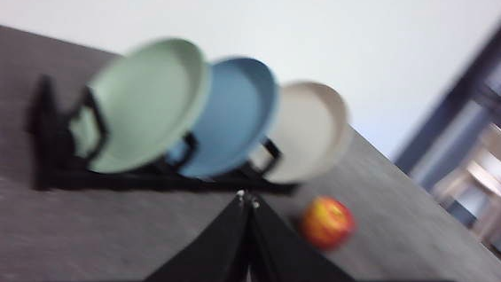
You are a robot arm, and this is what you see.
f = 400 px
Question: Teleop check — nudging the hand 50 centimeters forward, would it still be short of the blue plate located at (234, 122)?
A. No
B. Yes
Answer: A

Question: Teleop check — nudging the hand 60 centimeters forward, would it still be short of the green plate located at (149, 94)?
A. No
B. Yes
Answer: A

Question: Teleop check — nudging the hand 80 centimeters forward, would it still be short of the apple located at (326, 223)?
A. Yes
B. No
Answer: B

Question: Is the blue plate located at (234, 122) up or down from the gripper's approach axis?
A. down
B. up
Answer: A

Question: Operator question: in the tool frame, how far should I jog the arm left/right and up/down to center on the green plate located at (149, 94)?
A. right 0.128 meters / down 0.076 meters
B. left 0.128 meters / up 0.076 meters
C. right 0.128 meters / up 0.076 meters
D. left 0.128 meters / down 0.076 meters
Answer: D

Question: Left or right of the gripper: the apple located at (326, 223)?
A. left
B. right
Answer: B

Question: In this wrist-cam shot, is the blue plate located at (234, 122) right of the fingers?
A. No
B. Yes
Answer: A

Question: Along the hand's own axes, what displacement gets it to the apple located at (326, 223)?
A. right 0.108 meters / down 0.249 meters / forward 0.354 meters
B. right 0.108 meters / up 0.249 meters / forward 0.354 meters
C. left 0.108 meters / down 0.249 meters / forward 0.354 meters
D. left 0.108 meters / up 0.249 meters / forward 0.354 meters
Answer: A

